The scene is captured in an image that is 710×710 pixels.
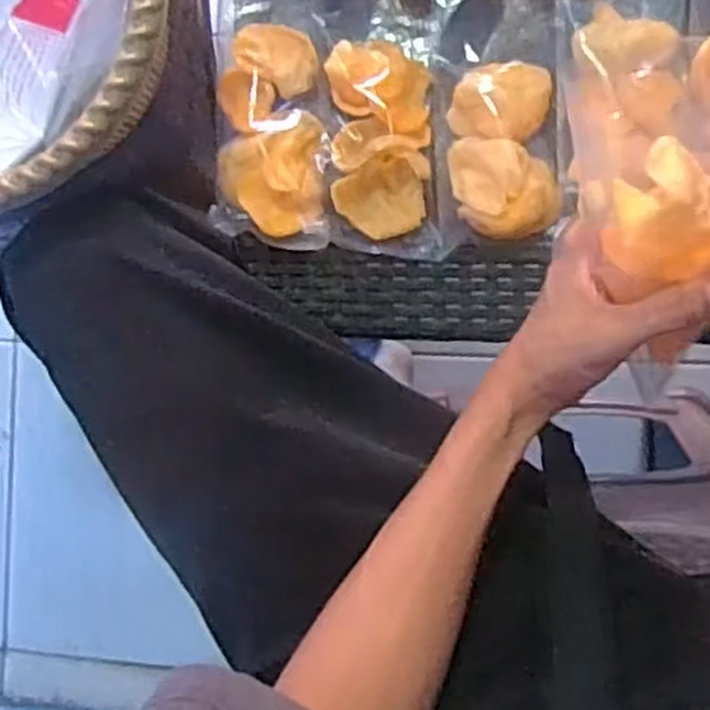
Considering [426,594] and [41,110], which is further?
[41,110]

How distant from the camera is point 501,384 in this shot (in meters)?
0.448

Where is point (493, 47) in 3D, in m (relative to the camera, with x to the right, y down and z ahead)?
(0.098, -0.218, 0.577)

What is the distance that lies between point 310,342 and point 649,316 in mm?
223

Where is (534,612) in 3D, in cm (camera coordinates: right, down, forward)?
(9.7, 13.5, 48.1)

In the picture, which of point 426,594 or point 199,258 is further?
point 199,258

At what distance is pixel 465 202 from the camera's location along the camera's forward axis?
55.8cm

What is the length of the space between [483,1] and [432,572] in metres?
0.378

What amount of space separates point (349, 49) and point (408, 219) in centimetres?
12.4

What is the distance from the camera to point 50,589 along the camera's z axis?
114.9 cm

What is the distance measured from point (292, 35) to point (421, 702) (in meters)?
0.420

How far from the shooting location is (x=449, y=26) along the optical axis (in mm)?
572

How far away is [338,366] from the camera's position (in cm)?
55.2

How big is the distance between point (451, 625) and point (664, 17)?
0.411 m

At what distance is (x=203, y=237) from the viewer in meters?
0.561

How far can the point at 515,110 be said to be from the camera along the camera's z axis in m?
0.551

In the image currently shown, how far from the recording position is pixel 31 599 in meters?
1.142

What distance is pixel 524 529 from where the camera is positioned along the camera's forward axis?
19.97 inches

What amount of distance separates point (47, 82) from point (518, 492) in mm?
410

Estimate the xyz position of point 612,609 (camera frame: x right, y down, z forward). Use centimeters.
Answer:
(13.8, 13.3, 48.2)
